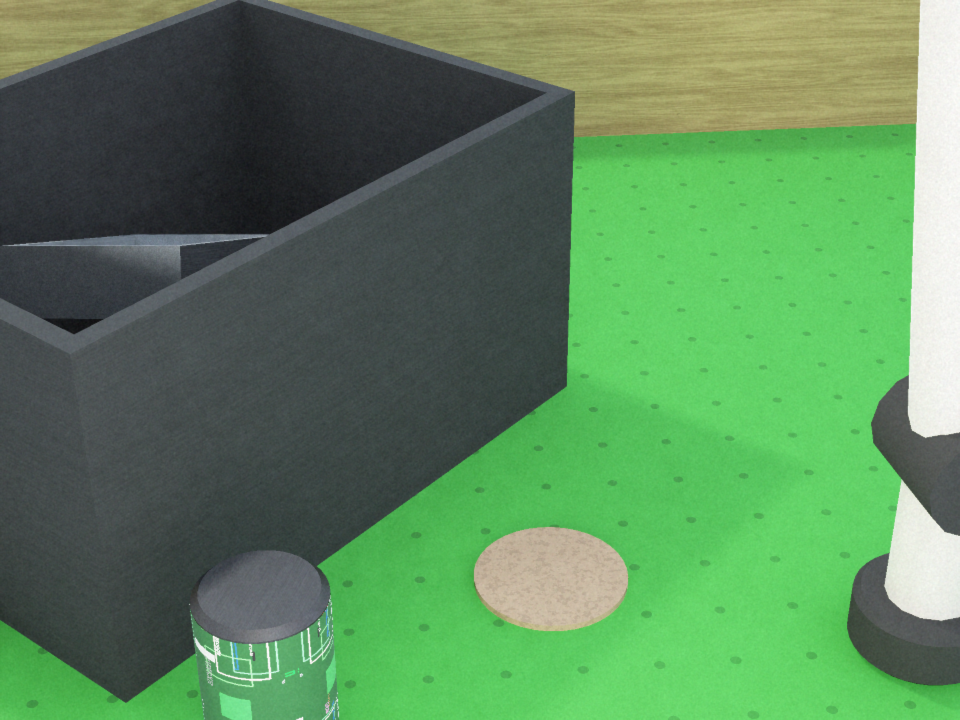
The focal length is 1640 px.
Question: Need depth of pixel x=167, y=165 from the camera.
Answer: 1.172m.

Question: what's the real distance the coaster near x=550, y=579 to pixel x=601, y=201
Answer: 0.507m.

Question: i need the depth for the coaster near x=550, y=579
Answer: 0.960m.

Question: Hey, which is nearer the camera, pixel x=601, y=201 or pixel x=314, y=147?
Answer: Pixel x=314, y=147.

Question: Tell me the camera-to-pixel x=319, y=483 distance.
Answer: 0.953m.

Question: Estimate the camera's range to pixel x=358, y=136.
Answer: 1.154m.

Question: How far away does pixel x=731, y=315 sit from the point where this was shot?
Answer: 1.227m.

